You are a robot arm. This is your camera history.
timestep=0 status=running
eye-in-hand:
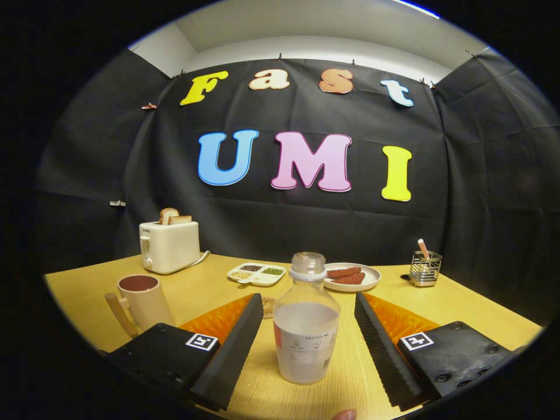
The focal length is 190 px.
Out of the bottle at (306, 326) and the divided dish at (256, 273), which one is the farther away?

The divided dish.

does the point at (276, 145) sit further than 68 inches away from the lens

Nope.

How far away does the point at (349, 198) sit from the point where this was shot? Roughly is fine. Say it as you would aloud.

Twenty-nine inches.

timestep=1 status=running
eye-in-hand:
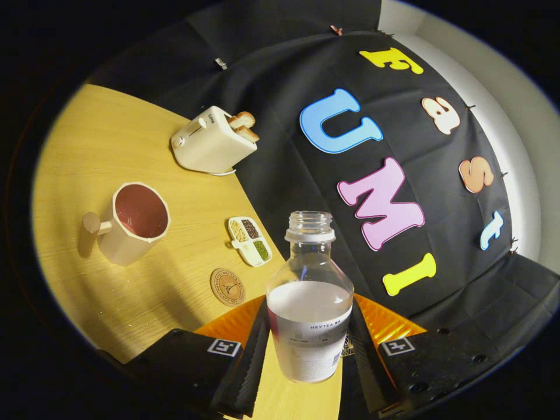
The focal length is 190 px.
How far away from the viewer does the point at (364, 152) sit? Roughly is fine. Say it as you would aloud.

Twenty-six inches.

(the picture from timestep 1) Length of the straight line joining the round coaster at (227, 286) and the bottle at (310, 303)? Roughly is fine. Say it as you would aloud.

Ten inches.

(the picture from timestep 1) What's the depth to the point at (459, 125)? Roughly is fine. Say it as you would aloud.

Twenty-one inches.

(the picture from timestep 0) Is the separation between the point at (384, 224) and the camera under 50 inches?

Yep.

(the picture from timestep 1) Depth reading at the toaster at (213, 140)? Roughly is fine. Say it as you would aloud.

Sixteen inches.

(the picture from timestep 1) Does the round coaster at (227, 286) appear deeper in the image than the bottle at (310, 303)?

Yep.

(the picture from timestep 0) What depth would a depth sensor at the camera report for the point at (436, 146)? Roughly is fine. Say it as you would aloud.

Twenty-seven inches.

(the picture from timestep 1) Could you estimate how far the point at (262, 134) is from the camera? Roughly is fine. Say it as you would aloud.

Twenty-nine inches.

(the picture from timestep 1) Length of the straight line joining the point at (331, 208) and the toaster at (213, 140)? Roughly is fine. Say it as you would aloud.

Twenty inches.

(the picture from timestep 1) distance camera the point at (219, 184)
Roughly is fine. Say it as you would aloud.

Twenty-two inches.

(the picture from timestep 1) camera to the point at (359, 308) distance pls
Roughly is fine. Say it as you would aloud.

Four inches.

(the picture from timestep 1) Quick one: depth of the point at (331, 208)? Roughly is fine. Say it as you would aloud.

Twenty-eight inches.

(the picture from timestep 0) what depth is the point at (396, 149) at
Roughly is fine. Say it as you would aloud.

Twenty-eight inches.

